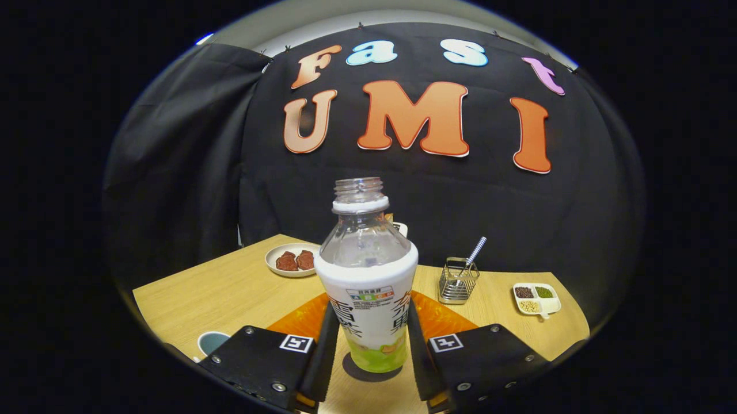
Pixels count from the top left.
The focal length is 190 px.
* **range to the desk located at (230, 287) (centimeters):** 35.0
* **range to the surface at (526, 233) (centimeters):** 44.5
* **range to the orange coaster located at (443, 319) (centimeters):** 9.4
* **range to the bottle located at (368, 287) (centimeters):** 8.4
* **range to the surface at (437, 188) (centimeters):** 52.4
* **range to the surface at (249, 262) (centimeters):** 49.3
